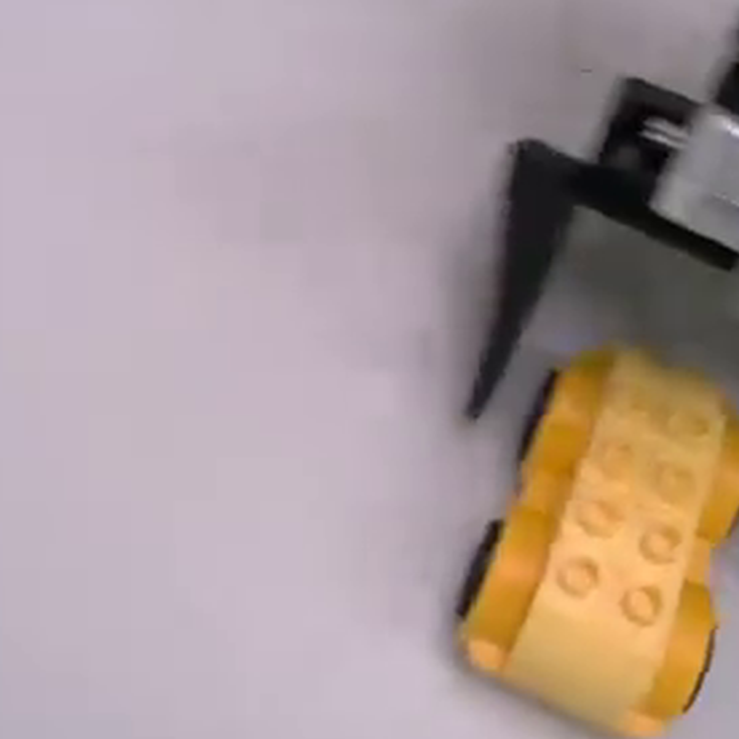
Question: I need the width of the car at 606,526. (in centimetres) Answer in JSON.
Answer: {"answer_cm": 5.2}

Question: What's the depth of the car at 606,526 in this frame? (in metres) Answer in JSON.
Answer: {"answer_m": 0.254}

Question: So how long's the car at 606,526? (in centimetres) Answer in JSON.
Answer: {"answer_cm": 9.5}

